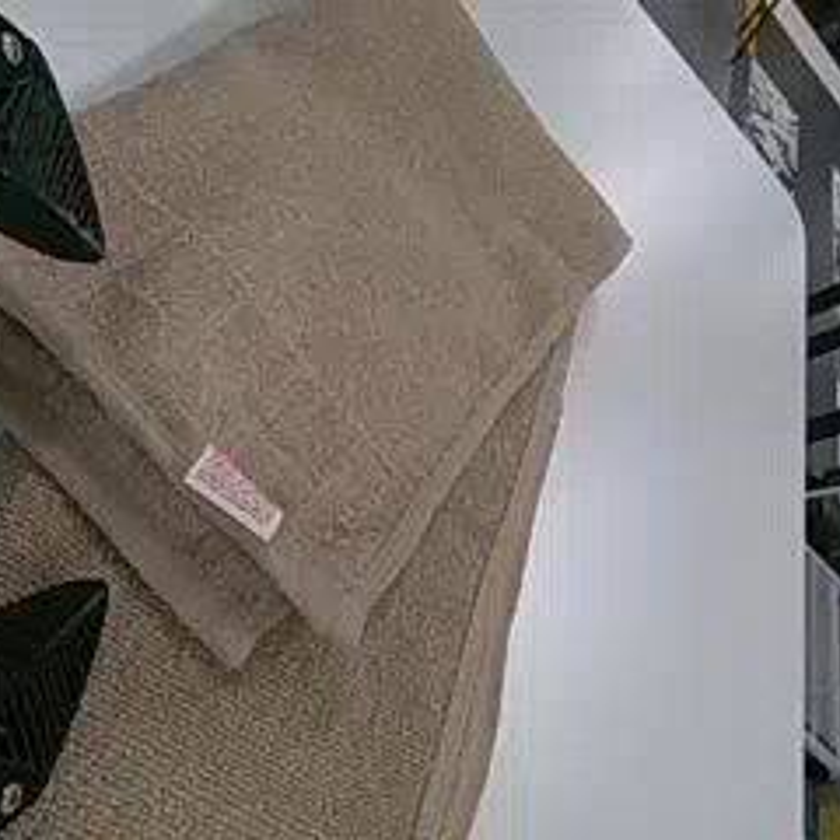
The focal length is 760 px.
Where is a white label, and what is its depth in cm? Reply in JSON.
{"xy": [215, 477], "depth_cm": 20.8}
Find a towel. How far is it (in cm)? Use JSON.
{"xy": [253, 376], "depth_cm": 23.3}
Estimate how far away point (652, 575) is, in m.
0.350
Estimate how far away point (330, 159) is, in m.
0.287
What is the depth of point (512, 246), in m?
0.337
